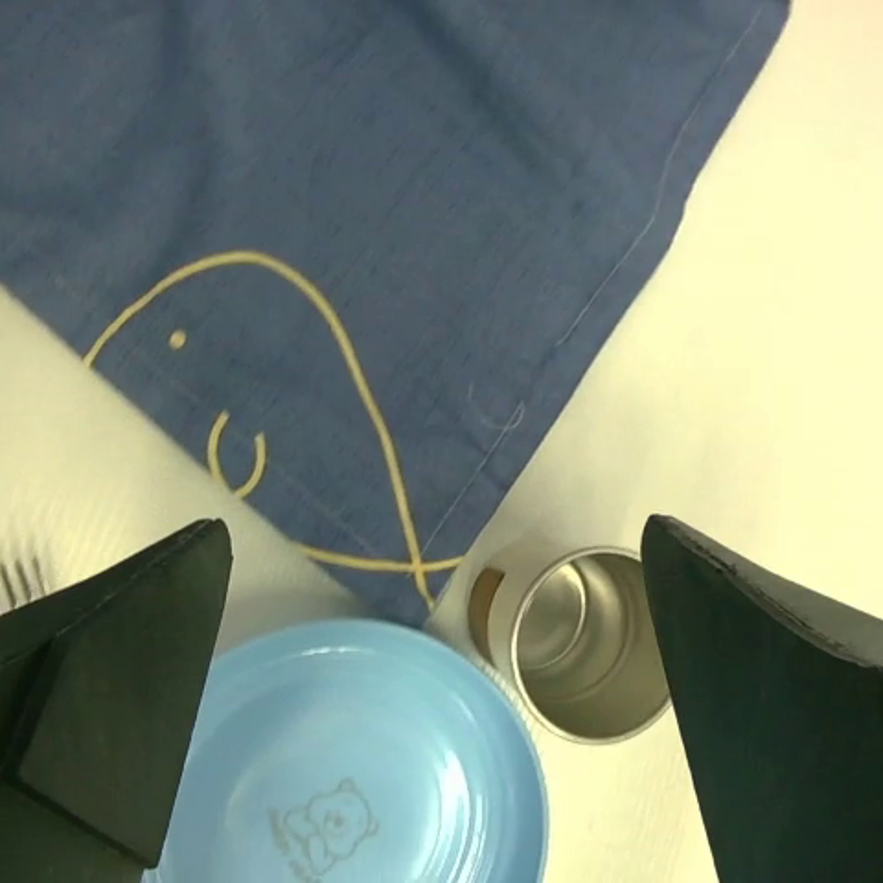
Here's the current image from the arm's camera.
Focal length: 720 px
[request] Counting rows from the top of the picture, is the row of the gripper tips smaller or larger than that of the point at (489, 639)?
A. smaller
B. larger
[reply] A.
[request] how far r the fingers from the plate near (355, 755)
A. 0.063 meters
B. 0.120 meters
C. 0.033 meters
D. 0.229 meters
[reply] D.
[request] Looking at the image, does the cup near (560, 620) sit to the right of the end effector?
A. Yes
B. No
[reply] A.
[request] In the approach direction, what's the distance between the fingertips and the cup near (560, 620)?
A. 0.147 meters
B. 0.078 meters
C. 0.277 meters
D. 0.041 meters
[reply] B.
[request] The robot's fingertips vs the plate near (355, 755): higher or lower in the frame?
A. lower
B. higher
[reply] B.
